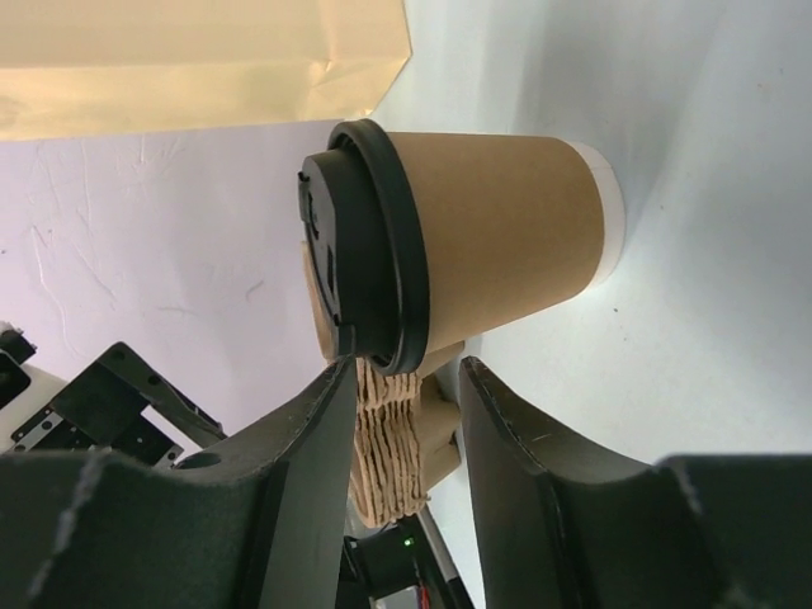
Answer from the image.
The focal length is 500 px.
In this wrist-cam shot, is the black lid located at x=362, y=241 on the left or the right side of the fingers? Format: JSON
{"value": "left"}
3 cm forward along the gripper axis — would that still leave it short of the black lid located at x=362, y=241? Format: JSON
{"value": false}
